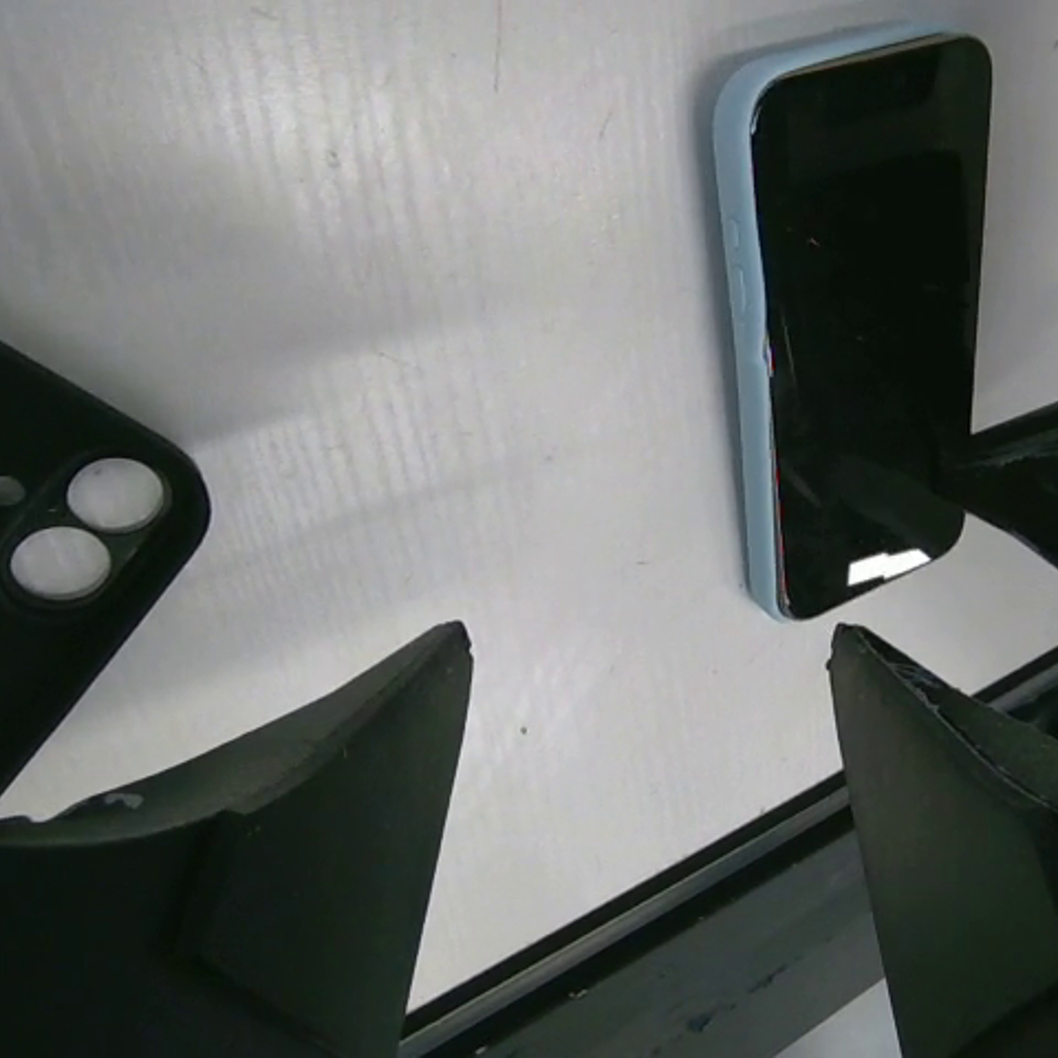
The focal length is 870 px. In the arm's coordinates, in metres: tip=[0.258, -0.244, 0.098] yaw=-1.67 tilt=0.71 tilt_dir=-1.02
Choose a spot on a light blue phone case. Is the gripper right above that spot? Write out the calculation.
Light blue phone case: pixel (737, 104)
Spot straight below the gripper: (460, 481)
Gap right in the image ≈ 0.072 m
Gap up in the image ≈ 0.082 m
Image right, in the arm's axes = (cos(yaw), sin(yaw)) = (cos(-1.67), sin(-1.67)) = (-0.099, -0.995)
Image up, in the arm's axes = (-sin(yaw), cos(yaw)) = (0.995, -0.099)
Move = gap right × image right + gap up × image up = 0.072 × (-0.099, -0.995) + 0.082 × (0.995, -0.099) = (0.074, -0.080) m
New position = tip + move = (0.258, -0.244) + (0.074, -0.080) = (0.332, -0.324) m
Distance to move = √(0.074² + (-0.080)²) = 0.109 m
Lined up (within 0.02 m)? 0.109 ≥ 0.02, so no
